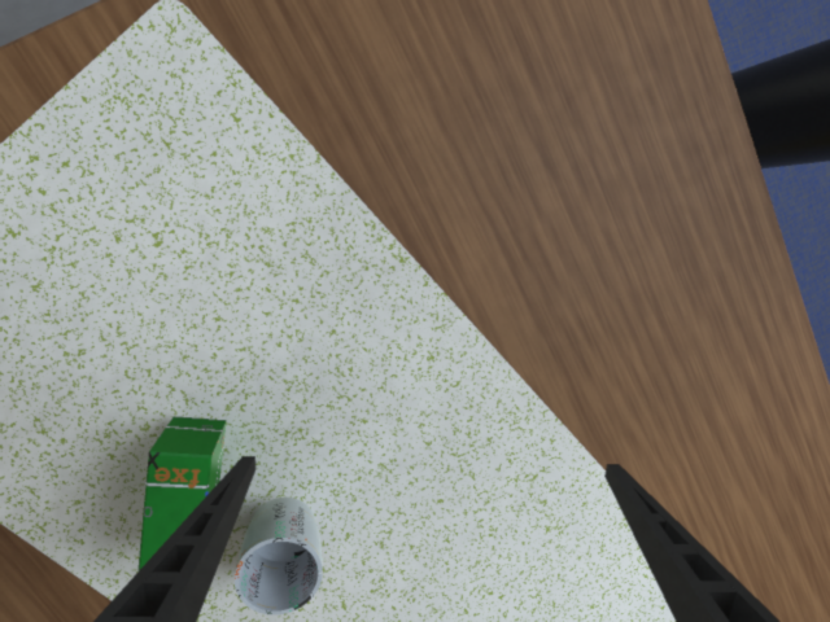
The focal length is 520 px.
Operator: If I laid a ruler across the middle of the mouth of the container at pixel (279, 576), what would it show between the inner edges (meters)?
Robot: 0.031
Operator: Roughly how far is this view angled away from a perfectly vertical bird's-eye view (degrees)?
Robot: 15
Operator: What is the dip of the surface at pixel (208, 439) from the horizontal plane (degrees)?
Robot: 90
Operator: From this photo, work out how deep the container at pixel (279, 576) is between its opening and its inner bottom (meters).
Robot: 0.030
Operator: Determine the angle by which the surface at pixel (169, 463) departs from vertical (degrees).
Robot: 90
